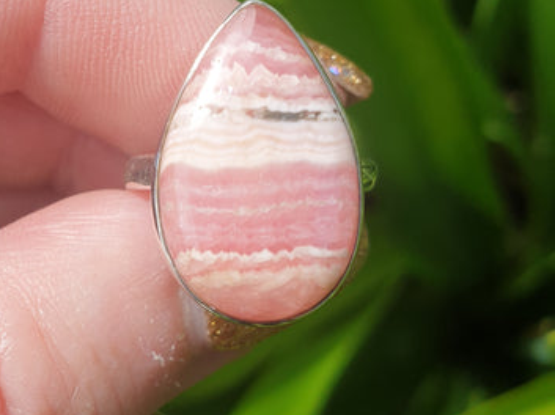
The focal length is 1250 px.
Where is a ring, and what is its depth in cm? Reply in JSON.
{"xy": [257, 176], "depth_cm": 9.2}
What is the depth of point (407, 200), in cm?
12.2
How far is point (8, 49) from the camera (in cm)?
11.1
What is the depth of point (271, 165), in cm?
9.2
